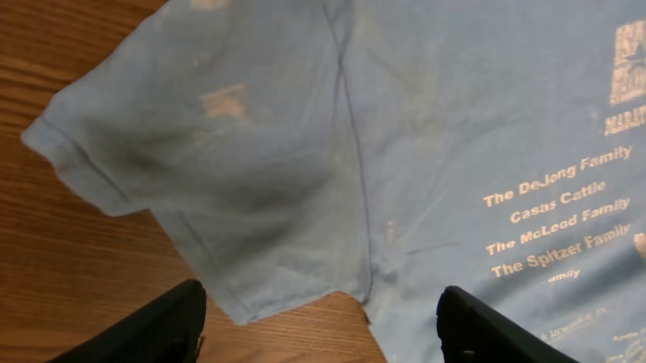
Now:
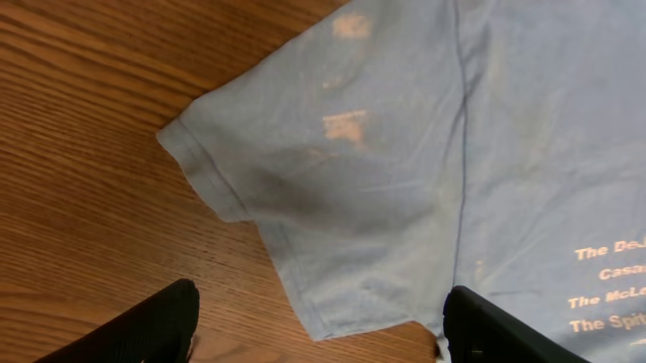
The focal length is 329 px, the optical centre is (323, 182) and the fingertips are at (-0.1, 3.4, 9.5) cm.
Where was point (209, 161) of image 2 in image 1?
[83, 156]
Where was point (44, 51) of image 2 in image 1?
out of view
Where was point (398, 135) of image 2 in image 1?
[281, 105]
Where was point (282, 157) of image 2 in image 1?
[163, 142]
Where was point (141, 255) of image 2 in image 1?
[38, 265]
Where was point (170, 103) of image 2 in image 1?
[31, 101]
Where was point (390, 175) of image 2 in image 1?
[281, 147]
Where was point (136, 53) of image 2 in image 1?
out of view
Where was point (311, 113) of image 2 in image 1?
[186, 93]
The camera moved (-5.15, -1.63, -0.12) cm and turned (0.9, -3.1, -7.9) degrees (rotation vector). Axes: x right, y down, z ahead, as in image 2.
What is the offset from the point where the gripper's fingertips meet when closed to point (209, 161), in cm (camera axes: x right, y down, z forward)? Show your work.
Same point in image 1: (83, 156)
Lens distortion: small
With the camera's turn undone = (83, 156) rotated by (-0.9, 3.1, 7.9) degrees = (115, 132)
Parallax in x = 115 - 209 = -94 px
Pixels from centre = 115 - 323 = -208 px
Depth = (focal length × move right - pixels from centre × move ahead) / parallax = (329 × (-5.15) - (-208) × (-0.12)) / (-94) = (-1694.35 - 24.96) / (-94) = -1719.31 / (-94) = 18.3 cm
Right of the camera = (x - centre x) × depth / focal length = (209 - 323) × 18.3 / 329 = -6.3 cm
Down from the camera = (y - centre y) × depth / focal length = (161 - 182) × 18.3 / 329 = -1.2 cm
Offset = (right, down, depth) - fingertips = (-6.3, -1.2, 18.3) - (-0.1, 3.4, 9.5) = (-6.2, -4.6, 8.8) cm
If I closed now, would that point be between the fingertips? no
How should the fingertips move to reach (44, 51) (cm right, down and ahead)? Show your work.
Same point in image 1: out of view, so can't triangulate
Depth by eye ≈ 16.8 cm
Right of the camera ≈ -14.4 cm
Down from the camera ≈ -6.7 cm
Offset = (right, down, depth) - fingertips = (-14.4, -6.7, 16.8) - (-0.1, 3.4, 9.5) = (-14.3, -10.1, 7.3) cm
If I closed now, would that point be between the fingertips? no
